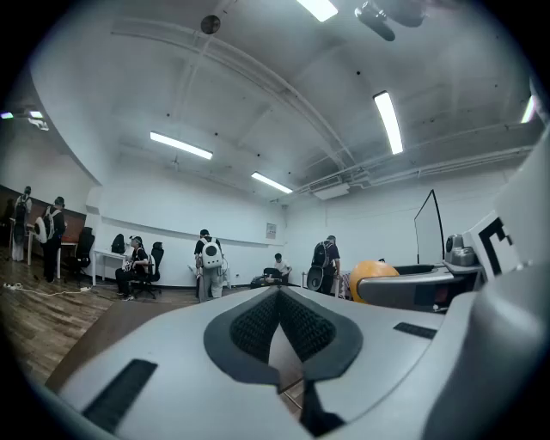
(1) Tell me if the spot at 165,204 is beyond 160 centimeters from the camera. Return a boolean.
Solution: True
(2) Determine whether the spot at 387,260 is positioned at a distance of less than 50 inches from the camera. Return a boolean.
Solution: False
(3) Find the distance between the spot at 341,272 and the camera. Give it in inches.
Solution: Approximately 117.9 inches
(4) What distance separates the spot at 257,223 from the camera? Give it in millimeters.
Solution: Approximately 4881 millimeters
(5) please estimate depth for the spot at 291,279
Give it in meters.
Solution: Approximately 4.768 meters
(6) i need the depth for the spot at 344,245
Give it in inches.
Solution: Approximately 144.9 inches
